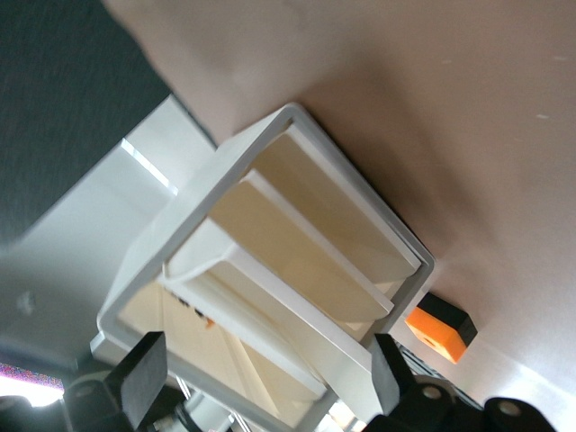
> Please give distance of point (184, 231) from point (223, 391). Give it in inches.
7.7 inches.
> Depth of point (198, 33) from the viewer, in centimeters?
41.1 centimeters.
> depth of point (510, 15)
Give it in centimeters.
15.8 centimeters.
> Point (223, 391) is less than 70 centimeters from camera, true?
Yes.
